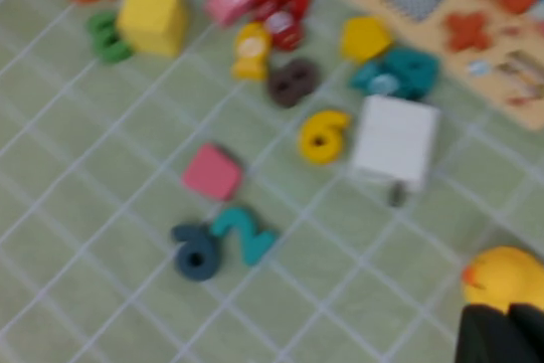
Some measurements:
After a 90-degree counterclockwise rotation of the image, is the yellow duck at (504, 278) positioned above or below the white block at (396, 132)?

above

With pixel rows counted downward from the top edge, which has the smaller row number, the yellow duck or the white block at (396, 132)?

the white block

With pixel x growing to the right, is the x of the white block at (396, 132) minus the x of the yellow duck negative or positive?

negative

